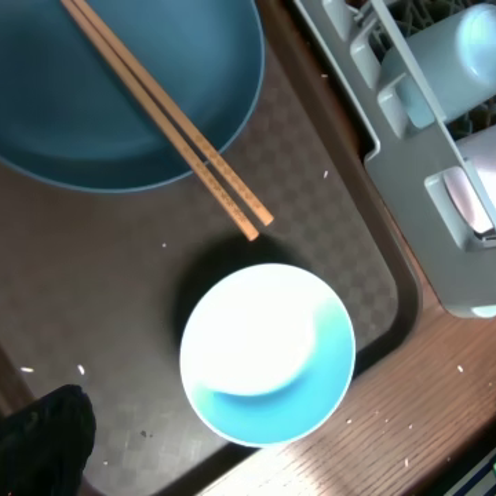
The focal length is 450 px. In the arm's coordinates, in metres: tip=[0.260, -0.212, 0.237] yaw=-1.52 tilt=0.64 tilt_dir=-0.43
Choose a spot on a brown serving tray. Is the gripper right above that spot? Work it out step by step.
Brown serving tray: at (68, 273)
Where the gripper would land: (186, 330)
Error right in the picture ≈ -0.077 m
Error up in the picture ≈ 0.036 m
Picture right, in the arm's axes = (cos(yaw), sin(yaw)) = (cos(-1.52), sin(-1.52)) = (0.051, -0.999)
Picture up, in the arm's axes = (-sin(yaw), cos(yaw)) = (0.999, 0.051)
Move = error right * picture right + error up * picture up = -0.077 * (0.051, -0.999) + 0.036 * (0.999, 0.051) = (0.032, 0.079) m
Goal = tip + move = (0.260, -0.212) + (0.032, 0.079) = (0.292, -0.133) m
Distance to move = sqrt(0.032^2 + 0.079^2) = 0.085 m
Lined up (within 0.02 m)? 0.085 >= 0.02, so no
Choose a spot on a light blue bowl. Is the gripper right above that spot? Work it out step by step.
Light blue bowl: at (267, 419)
Where the gripper would land: (186, 330)
Error right in the picture ≈ 0.062 m
Error up in the picture ≈ -0.065 m
Picture right, in the arm's axes = (cos(yaw), sin(yaw)) = (cos(-1.52), sin(-1.52)) = (0.051, -0.999)
Picture up, in the arm's axes = (-sin(yaw), cos(yaw)) = (0.999, 0.051)
Move = error right * picture right + error up * picture up = 0.062 * (0.051, -0.999) + (-0.065) * (0.999, 0.051) = (-0.062, -0.065) m
Goal = tip + move = (0.260, -0.212) + (-0.062, -0.065) = (0.198, -0.277) m
Distance to move = sqrt((-0.062)^2 + (-0.065)^2) = 0.090 m
Lined up (within 0.02 m)? 0.090 >= 0.02, so no
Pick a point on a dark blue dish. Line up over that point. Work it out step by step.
Dark blue dish: at (25, 87)
Where the gripper would land: (186, 330)
Error right in the picture ≈ -0.110 m
Error up in the picture ≈ 0.161 m
Picture right, in the arm's axes = (cos(yaw), sin(yaw)) = (cos(-1.52), sin(-1.52)) = (0.051, -0.999)
Picture up, in the arm's axes = (-sin(yaw), cos(yaw)) = (0.999, 0.051)
Move = error right * picture right + error up * picture up = -0.110 * (0.051, -0.999) + 0.161 * (0.999, 0.051) = (0.155, 0.118) m
Goal = tip + move = (0.260, -0.212) + (0.155, 0.118) = (0.415, -0.094) m
Distance to move = sqrt(0.155^2 + 0.118^2) = 0.195 m
Lined up before moving (within 0.02 m)? 0.195 >= 0.02, so no
